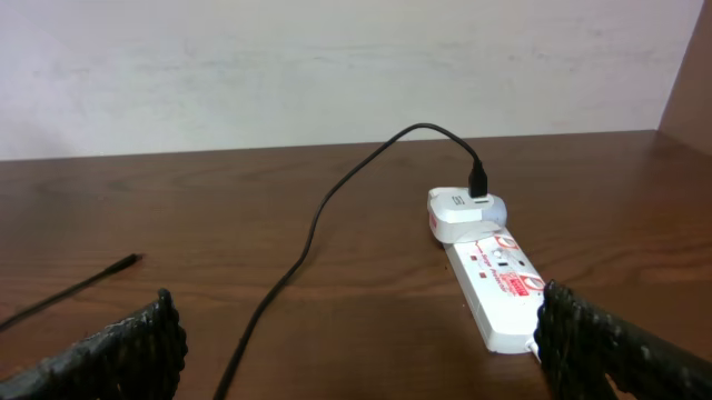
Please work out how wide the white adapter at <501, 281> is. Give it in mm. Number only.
66

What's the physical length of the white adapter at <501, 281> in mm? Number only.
157

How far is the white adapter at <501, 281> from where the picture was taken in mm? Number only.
296

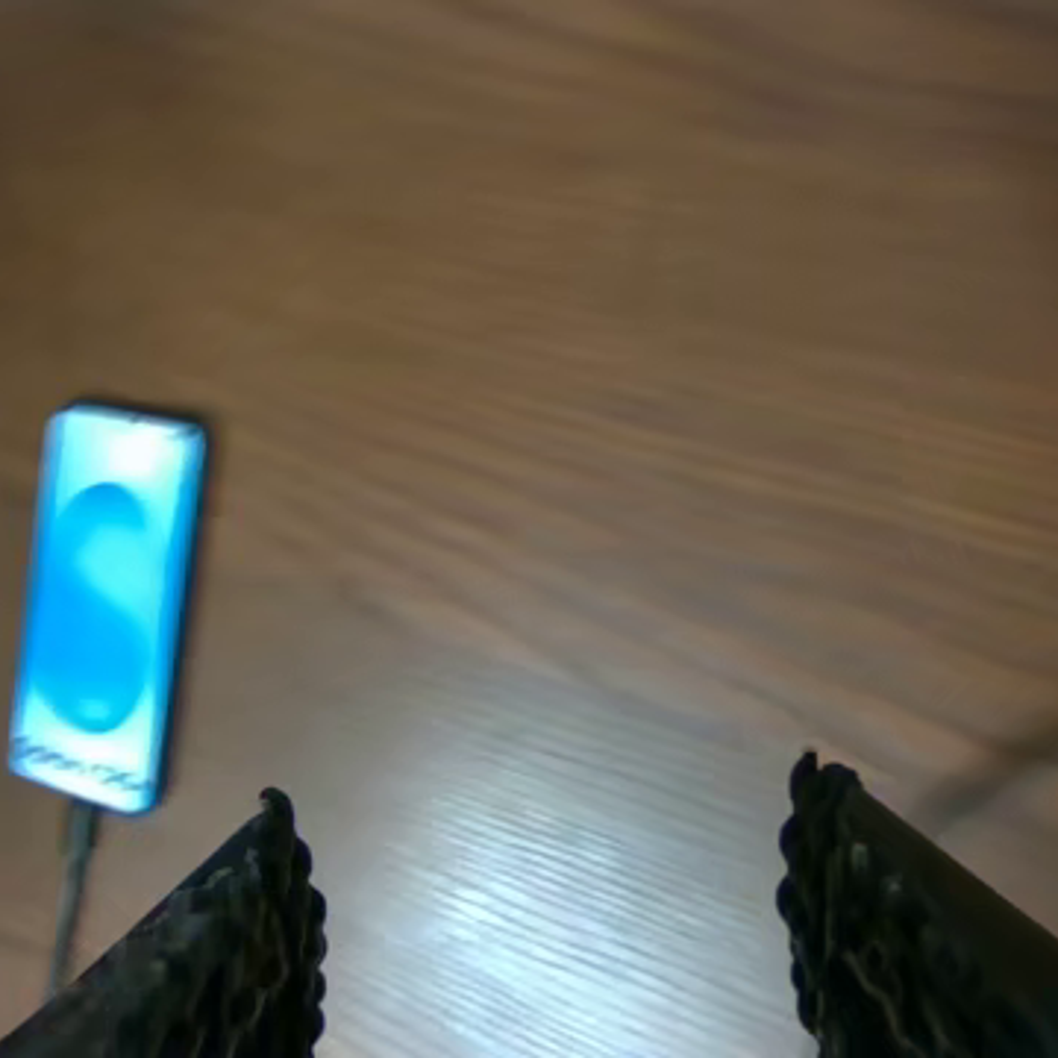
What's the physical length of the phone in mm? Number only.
159

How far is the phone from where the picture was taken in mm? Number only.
376

